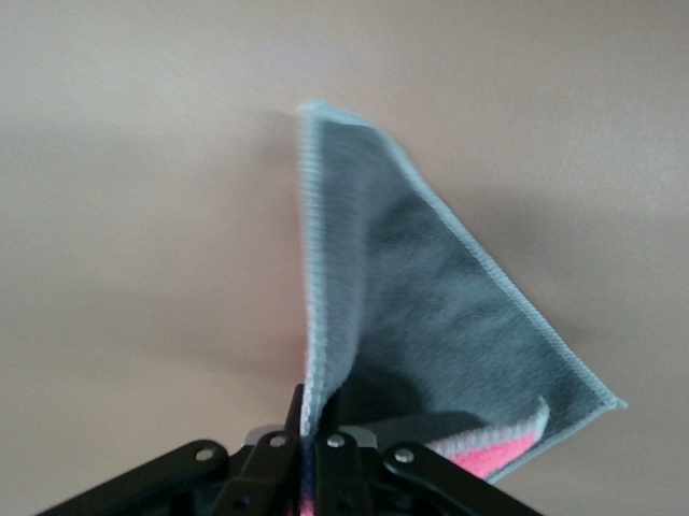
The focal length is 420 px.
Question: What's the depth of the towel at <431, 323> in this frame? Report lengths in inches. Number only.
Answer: 8.7

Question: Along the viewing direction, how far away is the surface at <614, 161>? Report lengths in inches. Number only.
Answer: 8.1

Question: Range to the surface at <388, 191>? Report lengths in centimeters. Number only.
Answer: 20.7

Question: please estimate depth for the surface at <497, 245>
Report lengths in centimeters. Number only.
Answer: 21.7

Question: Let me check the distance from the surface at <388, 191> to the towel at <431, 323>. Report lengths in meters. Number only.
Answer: 0.073

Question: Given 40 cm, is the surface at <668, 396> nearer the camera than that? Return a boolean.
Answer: true

